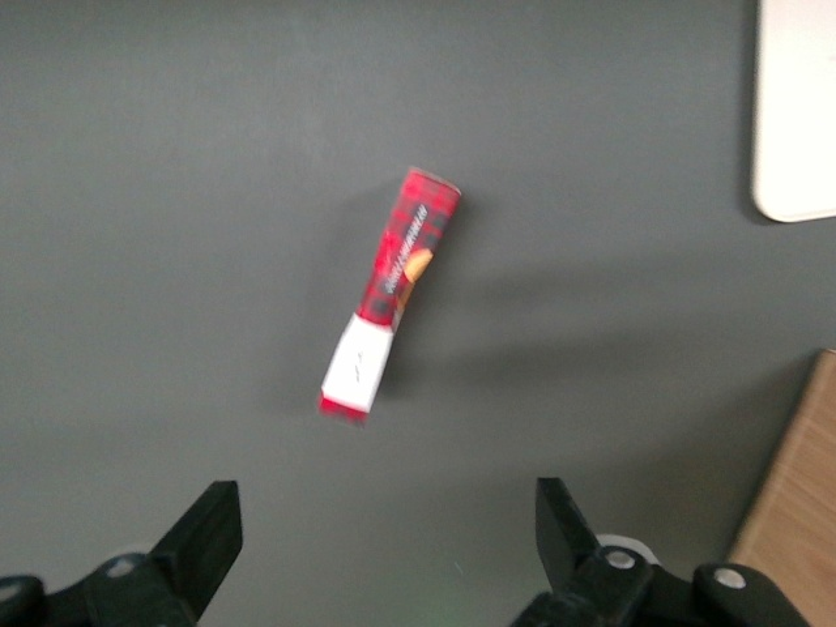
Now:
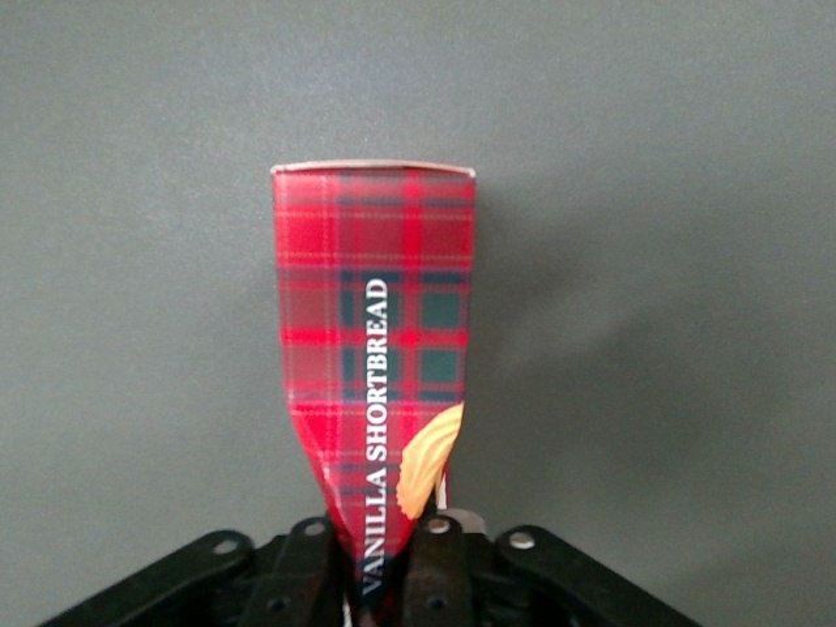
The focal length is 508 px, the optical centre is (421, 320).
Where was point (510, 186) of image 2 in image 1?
[464, 191]
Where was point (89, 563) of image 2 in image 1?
[225, 302]
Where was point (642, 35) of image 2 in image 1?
[530, 149]
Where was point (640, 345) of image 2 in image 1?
[497, 272]
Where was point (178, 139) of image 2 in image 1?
[335, 127]
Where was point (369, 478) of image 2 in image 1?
[394, 263]
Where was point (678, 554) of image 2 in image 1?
[489, 369]
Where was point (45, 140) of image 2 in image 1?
[278, 109]
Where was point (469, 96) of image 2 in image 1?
[459, 150]
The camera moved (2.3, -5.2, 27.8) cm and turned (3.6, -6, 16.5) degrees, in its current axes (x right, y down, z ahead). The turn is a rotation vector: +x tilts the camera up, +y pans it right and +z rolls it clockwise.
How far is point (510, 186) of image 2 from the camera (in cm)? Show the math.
Match in image 1: (464, 191)
Lens distortion: small
Corrected for the turn = (464, 191) rotated by (-3.6, 6, -16.5) degrees = (483, 208)
Disparity in x = 483 - 510 = -27 px
Pixels from centre = 483 - 421 = 62 px
Depth = (focal length · move right - pixels from centre · move ahead) / disparity = (508 · 2.3 - 62 · 27.8) / (-27) = (1168.4 - 1723.6) / (-27) = -555.2 / (-27) = 20.6 cm
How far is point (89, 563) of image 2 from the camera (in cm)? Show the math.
Match in image 1: (225, 302)
Lens distortion: small
Corrected for the turn = (225, 302) rotated by (-3.6, 6, -16.5) degrees = (290, 381)
Disparity in x = 290 - 89 = 201 px
Pixels from centre = 290 - 421 = -131 px
Depth = (focal length · move right - pixels from centre · move ahead) / disparity = (508 · 2.3 - (-131) · 27.8) / 201 = (1168.4 - (-3641.8)) / 201 = 4810.2 / 201 = 23.9 cm
